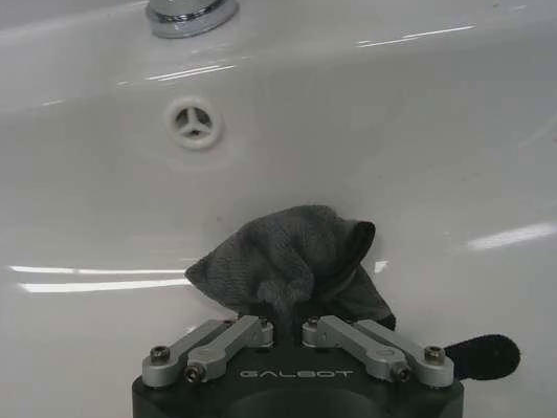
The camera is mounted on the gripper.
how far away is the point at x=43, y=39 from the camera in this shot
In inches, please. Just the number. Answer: 9.8
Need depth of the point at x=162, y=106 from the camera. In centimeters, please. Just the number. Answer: 21.0
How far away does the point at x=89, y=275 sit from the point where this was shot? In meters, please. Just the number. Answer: 0.265
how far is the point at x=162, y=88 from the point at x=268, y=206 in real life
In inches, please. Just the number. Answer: 3.4
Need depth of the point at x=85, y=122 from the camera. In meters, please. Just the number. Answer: 0.219
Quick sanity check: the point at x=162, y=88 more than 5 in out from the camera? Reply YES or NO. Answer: YES
